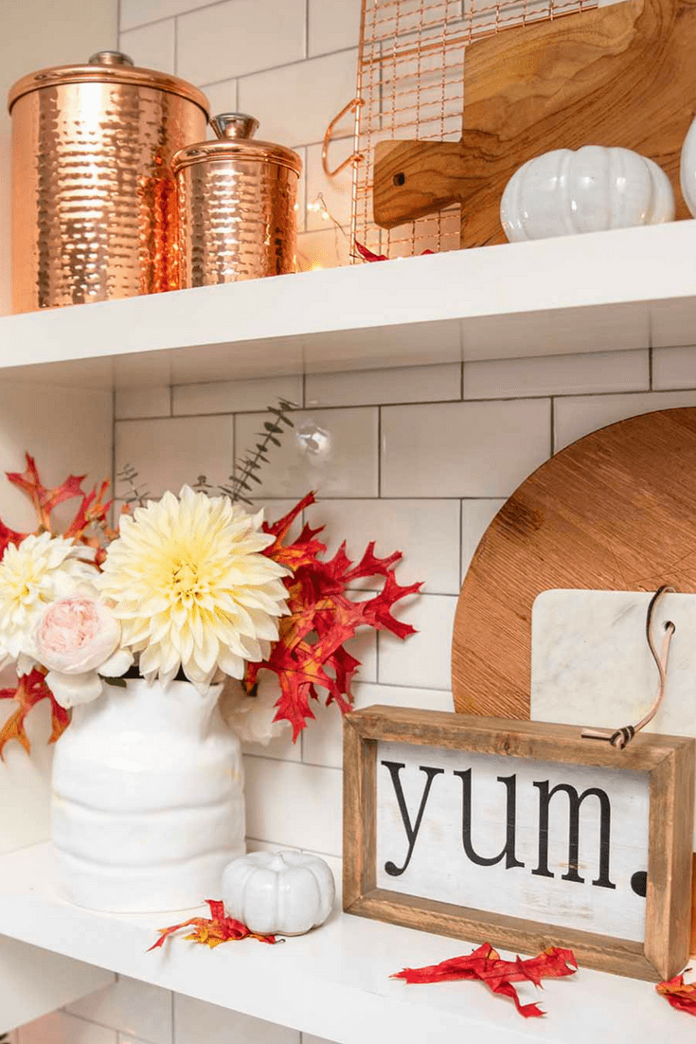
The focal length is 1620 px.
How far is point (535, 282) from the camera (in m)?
1.09
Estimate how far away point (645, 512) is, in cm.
125.1
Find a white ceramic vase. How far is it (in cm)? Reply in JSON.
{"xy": [146, 800], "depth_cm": 129.5}
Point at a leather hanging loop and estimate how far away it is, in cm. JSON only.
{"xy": [661, 663], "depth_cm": 120.6}
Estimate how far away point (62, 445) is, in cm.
150.7
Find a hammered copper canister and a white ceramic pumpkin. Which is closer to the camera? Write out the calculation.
Hammered copper canister: pixel (96, 181), depth ≈ 134.2 cm
White ceramic pumpkin: pixel (585, 193), depth ≈ 108.7 cm
Compare the depths: 108.7 < 134.2
Answer: white ceramic pumpkin
